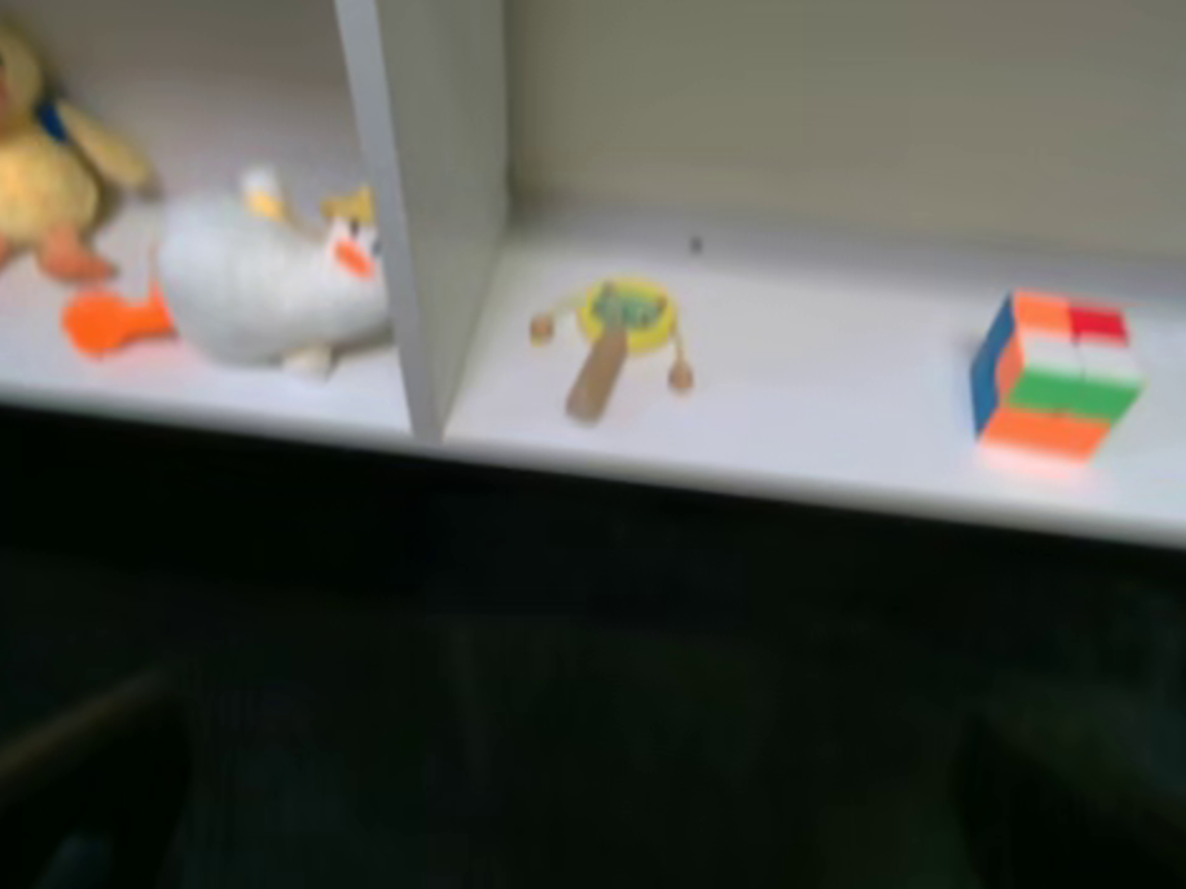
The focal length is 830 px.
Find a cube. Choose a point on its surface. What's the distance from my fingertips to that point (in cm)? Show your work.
Where the fingertips would meet: at (584, 699), depth ≈ 9.9 cm
Cube: at (1053, 373), depth ≈ 35.2 cm
Forward = object depth - fingertip depth = 35.2 - 9.9 = 25.3 cm
Right of the fingertips ≈ 20.2 cm
Down from the fingertips ≈ -6.1 cm
Distance = sqrt(forward^2 + right^2 + down^2) = sqrt(25.3^2 + 20.2^2 + (-6.1)^2) = 32.9 cm
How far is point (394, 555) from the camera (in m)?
0.44
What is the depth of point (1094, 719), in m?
0.40
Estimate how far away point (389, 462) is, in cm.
47.5
